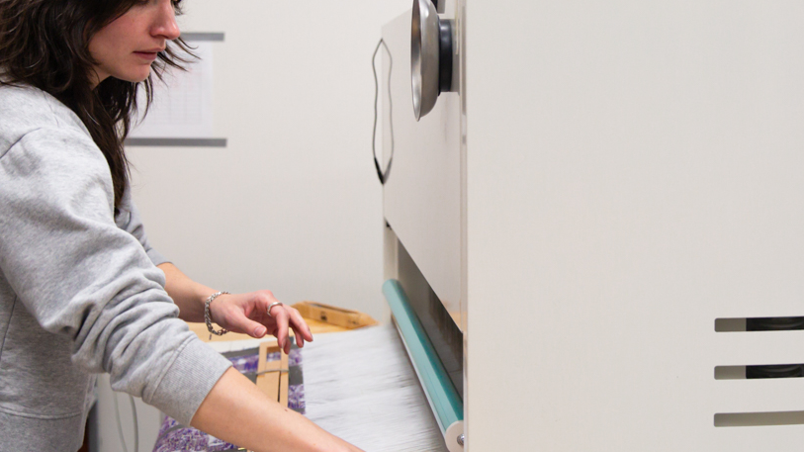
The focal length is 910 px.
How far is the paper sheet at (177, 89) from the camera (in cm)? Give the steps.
Opposite edges: (183, 33), (182, 146)
True span ≈ 29.3 cm
Apparent span = √((183 - 182)² + (146 - 33)²) = 113 px
Distance from the camera = focal length × true span / apparent span = 910 × 29.3 / 113 = 236.0 cm
